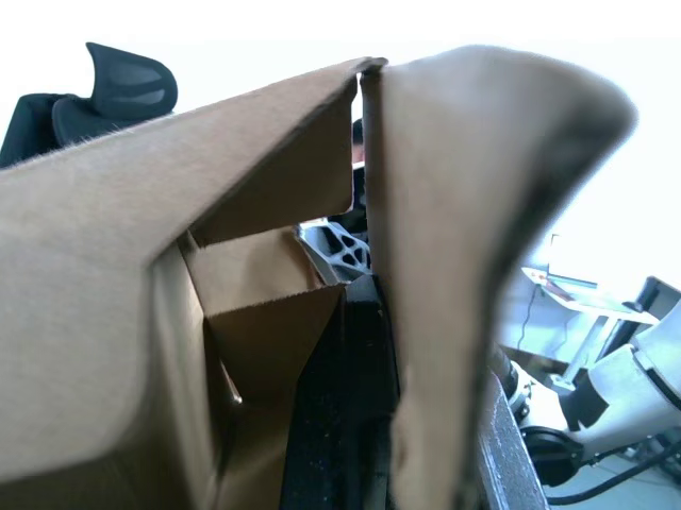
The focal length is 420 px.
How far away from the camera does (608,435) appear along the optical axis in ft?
1.005

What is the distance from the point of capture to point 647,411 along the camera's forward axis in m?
0.299

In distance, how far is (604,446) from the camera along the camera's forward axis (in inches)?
12.07

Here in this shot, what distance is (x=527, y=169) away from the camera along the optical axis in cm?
4.1

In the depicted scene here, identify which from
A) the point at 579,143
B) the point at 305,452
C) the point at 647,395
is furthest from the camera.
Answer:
the point at 647,395

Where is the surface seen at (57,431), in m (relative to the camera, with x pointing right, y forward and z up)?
(-0.030, 0.045, -0.019)

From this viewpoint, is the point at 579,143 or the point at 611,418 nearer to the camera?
the point at 579,143

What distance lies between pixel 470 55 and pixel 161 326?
5.3 centimetres

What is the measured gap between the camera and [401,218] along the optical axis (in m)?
0.070

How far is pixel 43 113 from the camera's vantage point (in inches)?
31.34

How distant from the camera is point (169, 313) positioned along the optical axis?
62 millimetres

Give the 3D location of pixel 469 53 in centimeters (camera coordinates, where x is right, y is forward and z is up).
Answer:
(1.6, 5.0, 2.4)

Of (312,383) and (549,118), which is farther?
(312,383)

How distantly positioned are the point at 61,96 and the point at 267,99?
95.5 centimetres

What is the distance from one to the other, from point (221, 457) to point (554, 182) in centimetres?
8.0

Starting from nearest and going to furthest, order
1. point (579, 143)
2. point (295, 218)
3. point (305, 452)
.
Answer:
1. point (579, 143)
2. point (305, 452)
3. point (295, 218)

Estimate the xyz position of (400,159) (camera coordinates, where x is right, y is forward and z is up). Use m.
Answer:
(0.010, 0.067, 0.015)

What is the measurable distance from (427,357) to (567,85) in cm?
3.8

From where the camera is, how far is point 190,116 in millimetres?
56

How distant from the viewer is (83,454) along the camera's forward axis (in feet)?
0.145

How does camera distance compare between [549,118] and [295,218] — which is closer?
[549,118]

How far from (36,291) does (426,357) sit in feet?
0.168
